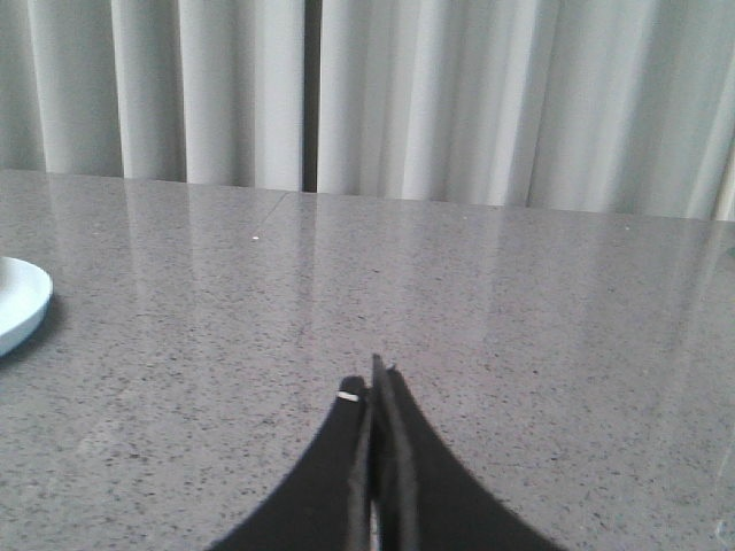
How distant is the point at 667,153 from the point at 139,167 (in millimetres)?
682

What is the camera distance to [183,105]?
0.757m

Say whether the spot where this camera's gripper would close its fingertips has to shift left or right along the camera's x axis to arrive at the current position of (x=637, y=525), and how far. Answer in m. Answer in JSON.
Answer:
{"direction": "right", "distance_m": 0.113}

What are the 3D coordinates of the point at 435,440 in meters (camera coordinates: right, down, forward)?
(0.011, 0.027, 0.086)

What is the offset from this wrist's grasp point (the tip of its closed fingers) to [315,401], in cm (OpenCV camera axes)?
(-3.0, 4.4, 19.4)

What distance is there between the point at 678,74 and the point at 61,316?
0.703 metres

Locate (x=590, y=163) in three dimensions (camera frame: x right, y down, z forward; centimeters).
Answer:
(28.6, -12.4, 71.6)

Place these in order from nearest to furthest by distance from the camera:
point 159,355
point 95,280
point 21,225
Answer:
point 159,355
point 95,280
point 21,225

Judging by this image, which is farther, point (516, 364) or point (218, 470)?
point (516, 364)

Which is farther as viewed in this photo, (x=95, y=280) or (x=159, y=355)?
(x=95, y=280)

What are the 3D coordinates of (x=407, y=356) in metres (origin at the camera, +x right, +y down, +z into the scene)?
(0.027, 0.060, 0.360)

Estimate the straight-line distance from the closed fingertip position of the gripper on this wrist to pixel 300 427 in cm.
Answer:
18.4

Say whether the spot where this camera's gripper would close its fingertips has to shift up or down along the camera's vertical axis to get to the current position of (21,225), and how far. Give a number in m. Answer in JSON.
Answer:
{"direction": "up", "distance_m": 0.067}

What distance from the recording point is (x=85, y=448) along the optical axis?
0.267 m

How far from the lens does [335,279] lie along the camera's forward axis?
46.7cm

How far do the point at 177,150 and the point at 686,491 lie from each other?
70.6 centimetres

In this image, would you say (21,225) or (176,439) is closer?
(176,439)

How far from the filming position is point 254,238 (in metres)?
0.550

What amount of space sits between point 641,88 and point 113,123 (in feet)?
2.203

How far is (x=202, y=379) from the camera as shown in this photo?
1.061ft

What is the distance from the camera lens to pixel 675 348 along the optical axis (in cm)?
39.0

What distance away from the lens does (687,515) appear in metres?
0.247

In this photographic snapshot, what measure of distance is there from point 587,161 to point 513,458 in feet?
1.756

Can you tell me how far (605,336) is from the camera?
1.314 ft

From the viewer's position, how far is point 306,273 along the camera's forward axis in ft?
1.561

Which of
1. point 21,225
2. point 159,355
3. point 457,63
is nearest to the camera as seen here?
point 159,355

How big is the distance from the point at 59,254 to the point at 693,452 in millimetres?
480
